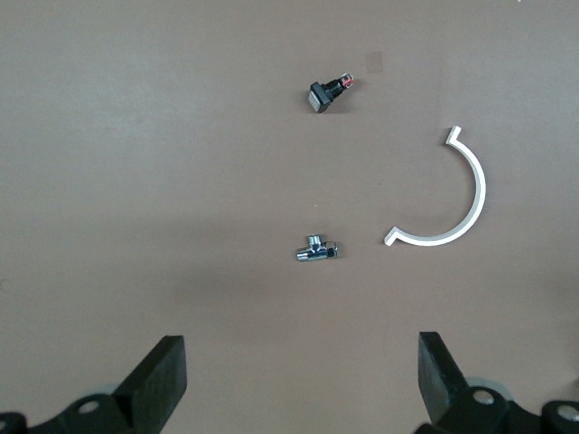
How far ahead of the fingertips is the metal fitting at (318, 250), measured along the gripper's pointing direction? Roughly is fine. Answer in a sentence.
Looking down the gripper's axis, the fingertips are behind the metal fitting at (318, 250) by 16 in.

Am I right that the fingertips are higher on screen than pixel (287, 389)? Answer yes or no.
Yes.

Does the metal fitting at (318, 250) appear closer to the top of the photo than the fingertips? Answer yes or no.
Yes.

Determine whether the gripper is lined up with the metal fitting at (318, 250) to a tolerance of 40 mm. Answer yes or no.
No

